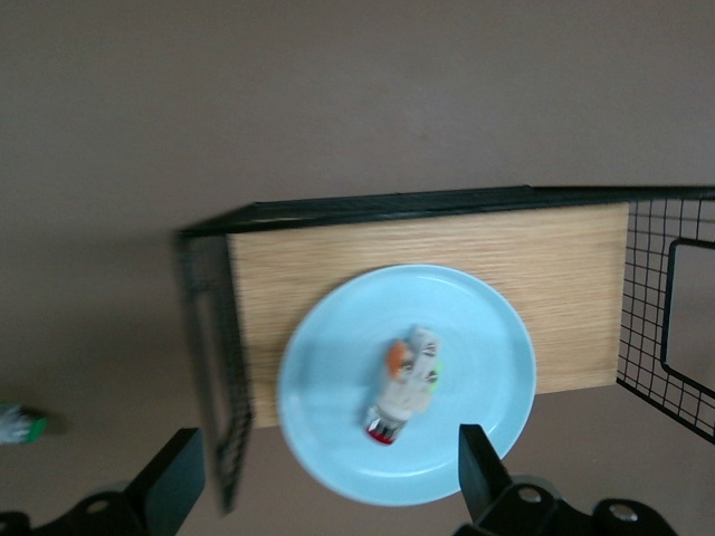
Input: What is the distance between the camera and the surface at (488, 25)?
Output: 432 millimetres
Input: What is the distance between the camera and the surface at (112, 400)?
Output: 467 millimetres
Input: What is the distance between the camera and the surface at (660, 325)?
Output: 527 millimetres
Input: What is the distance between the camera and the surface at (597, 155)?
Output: 474 millimetres
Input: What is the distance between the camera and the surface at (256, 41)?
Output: 410 millimetres
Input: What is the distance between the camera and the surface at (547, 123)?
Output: 460 millimetres
